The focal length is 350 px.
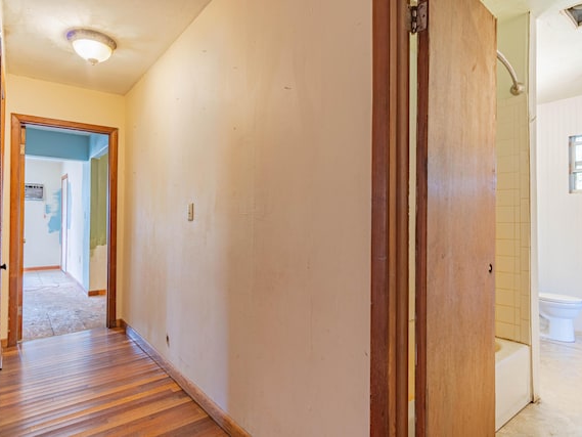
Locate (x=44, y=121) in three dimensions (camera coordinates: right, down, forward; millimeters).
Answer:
(-2333, -919, 3247)

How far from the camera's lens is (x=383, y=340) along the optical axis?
110 centimetres

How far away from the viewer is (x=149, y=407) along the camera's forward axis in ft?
6.89

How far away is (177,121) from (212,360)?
165 cm

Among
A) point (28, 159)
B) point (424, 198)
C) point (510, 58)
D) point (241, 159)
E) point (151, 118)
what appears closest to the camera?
point (424, 198)

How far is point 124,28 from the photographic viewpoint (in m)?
2.35

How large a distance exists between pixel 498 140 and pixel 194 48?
6.97ft

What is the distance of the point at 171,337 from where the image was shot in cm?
256

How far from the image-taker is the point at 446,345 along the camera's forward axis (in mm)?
1291

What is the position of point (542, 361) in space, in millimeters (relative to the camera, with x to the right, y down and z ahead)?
(2037, 1162, 2911)

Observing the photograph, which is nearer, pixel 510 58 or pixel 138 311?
pixel 510 58

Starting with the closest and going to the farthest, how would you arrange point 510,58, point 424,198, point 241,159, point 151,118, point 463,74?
1. point 424,198
2. point 463,74
3. point 241,159
4. point 510,58
5. point 151,118

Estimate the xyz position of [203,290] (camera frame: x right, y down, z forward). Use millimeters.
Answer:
(-540, 439, 2132)

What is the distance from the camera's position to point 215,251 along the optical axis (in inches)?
79.5

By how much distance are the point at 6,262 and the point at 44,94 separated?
5.24 ft

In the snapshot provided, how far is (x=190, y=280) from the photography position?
2.28 meters

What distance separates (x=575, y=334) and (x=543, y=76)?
2578mm

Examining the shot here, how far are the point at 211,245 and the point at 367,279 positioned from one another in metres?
1.15

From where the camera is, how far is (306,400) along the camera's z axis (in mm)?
1387

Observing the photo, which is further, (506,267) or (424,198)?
(506,267)

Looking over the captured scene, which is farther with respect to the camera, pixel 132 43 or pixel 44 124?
pixel 44 124

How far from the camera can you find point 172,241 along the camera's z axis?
2554 millimetres

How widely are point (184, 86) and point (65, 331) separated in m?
2.80
